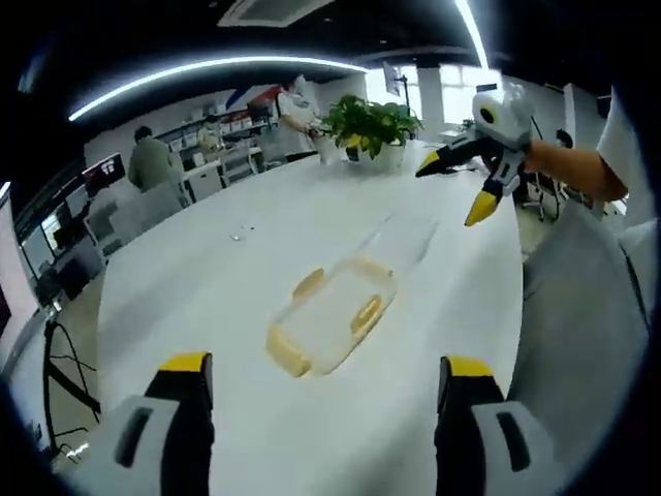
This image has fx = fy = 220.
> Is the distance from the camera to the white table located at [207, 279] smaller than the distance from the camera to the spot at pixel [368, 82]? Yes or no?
Yes
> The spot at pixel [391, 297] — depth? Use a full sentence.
The spot at pixel [391, 297] is at a depth of 29.3 centimeters.
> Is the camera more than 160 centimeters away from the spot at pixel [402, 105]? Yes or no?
No
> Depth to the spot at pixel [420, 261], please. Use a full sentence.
The spot at pixel [420, 261] lies at roughly 34.4 centimeters from the camera.
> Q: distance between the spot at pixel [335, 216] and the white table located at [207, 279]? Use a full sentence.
The actual distance between the spot at pixel [335, 216] and the white table located at [207, 279] is close to 32.6 centimeters.
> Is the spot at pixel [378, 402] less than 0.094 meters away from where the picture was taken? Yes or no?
No
